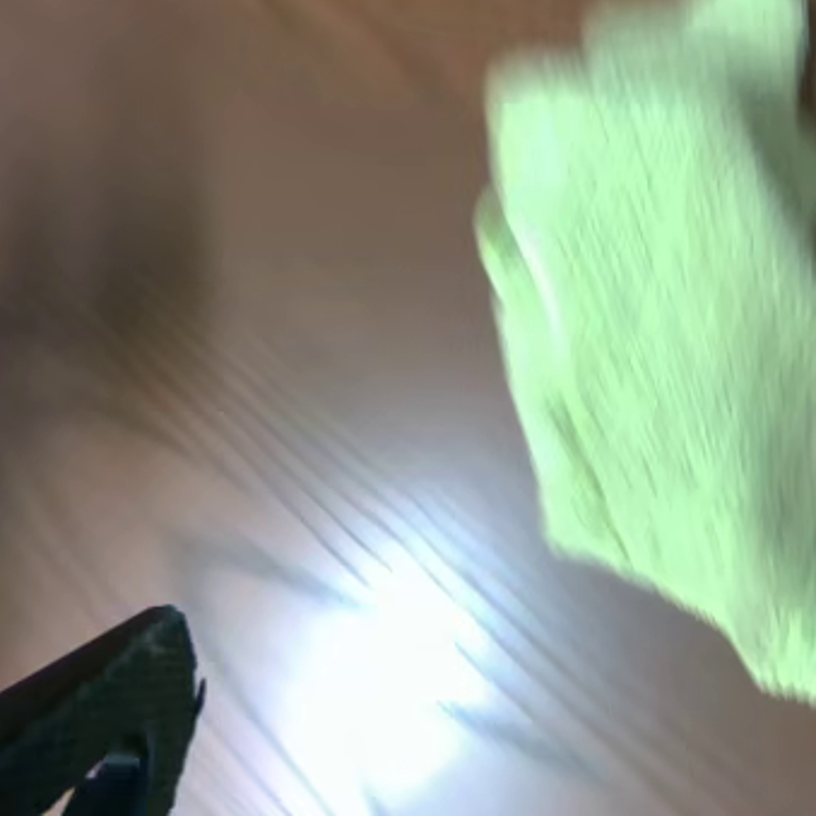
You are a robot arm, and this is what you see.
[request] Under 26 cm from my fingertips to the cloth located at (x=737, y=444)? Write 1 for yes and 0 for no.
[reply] 1
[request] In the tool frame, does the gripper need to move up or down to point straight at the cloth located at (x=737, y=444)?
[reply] down
